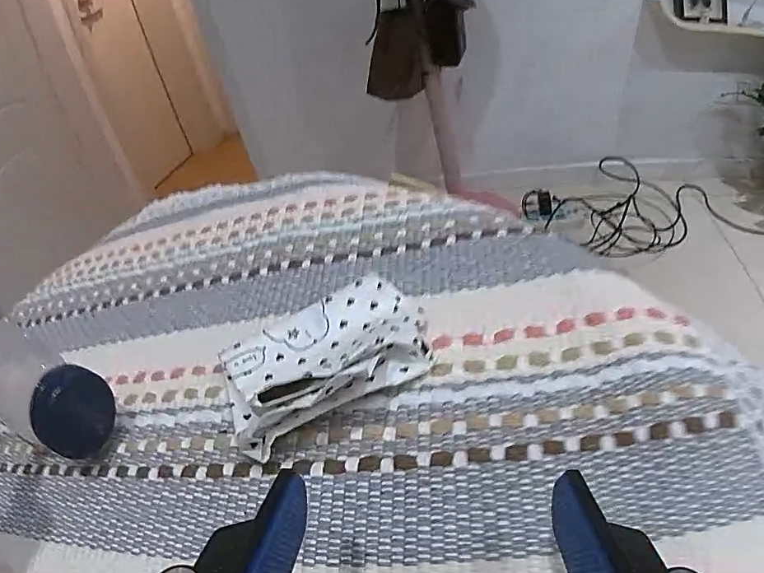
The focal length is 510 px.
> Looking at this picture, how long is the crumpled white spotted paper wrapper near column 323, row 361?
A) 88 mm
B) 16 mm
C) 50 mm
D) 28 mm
A)
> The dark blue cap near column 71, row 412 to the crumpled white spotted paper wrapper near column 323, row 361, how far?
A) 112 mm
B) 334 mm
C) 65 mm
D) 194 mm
A)
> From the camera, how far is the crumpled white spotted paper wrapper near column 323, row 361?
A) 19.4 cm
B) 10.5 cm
A)
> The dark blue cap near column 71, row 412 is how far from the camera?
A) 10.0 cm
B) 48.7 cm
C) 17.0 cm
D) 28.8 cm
C)
